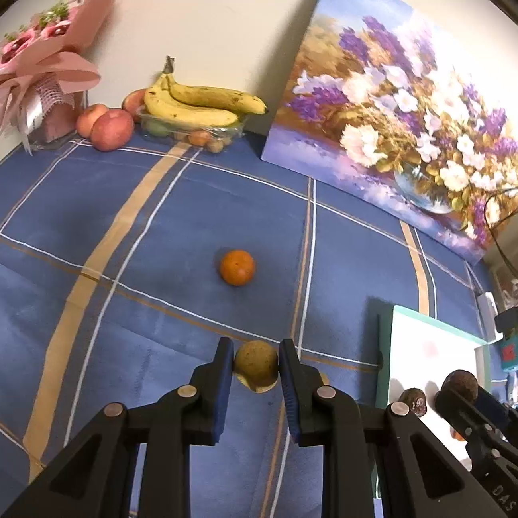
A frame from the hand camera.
- Moving your eyes upward from the bottom of the picture, which do you hit first: the flower painting at column 383, row 114 or the small orange at column 236, row 268?
- The small orange.
- If we keep only the pixel columns to the left of the small orange at column 236, row 268's center, is the flower painting at column 383, row 114's center kept?
- No.
- Suppose the image were accidentally flipped horizontally. Would the flower painting at column 383, row 114 then show up to the left or right of the small orange at column 236, row 268?
- Left.
- Viewing this photo on a small screen that starts at the top and scrolls down, which of the small orange at column 236, row 268 or the flower painting at column 383, row 114 comes into view first?
- The flower painting.
